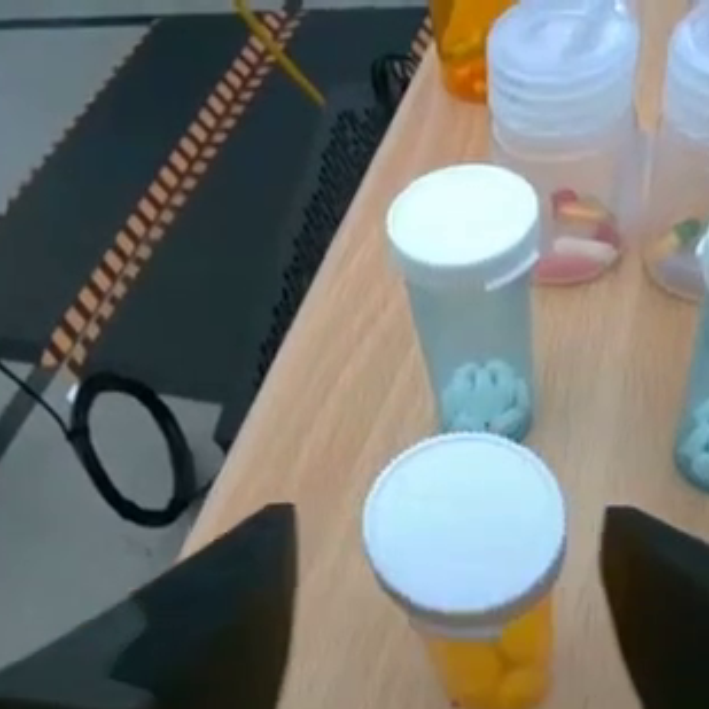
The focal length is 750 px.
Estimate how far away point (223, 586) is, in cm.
7.9
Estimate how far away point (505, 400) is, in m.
0.160
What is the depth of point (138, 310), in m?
1.671
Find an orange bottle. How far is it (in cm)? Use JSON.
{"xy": [462, 56], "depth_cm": 24.1}
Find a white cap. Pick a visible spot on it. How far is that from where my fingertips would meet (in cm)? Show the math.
Where the fingertips would meet: at (448, 550), depth ≈ 11.0 cm
White cap: at (462, 505), depth ≈ 9.4 cm
Forward = object depth - fingertip depth = 9.4 - 11.0 = -1.6 cm
Right of the fingertips ≈ 0.0 cm
Down from the fingertips ≈ -0.8 cm
Total distance = √(forward² + right² + down²) = √((-1.6)² + 0.0² + (-0.8)²) = 1.8 cm
